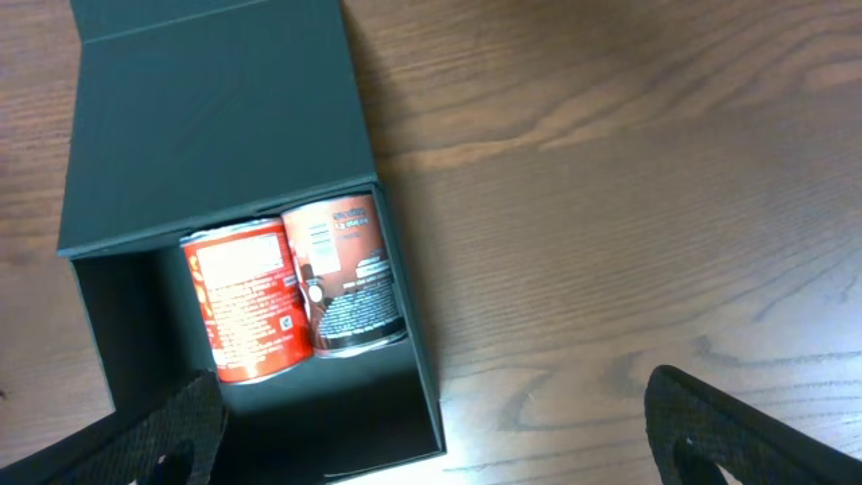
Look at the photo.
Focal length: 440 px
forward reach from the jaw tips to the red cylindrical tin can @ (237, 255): 17.7 cm
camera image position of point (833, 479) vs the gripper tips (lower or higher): lower
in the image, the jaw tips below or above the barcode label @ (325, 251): below
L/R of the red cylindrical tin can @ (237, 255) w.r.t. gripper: left
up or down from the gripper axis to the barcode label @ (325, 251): down
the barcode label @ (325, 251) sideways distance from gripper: left: 6.6 cm
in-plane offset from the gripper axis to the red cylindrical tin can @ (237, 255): left: 12.2 cm; down: 5.3 cm
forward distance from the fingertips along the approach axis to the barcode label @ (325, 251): 17.9 cm
